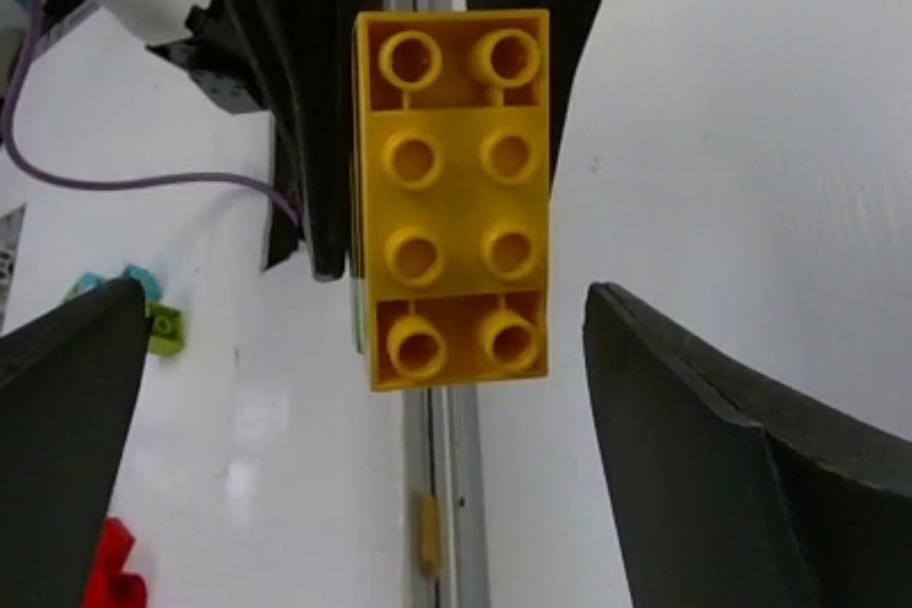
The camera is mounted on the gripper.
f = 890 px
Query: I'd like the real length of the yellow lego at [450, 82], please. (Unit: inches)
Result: Roughly 2.4 in.
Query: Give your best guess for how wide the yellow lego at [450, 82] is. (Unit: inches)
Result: roughly 1.2 in
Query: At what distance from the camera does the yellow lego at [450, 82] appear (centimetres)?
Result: Somewhere near 14.7 cm.
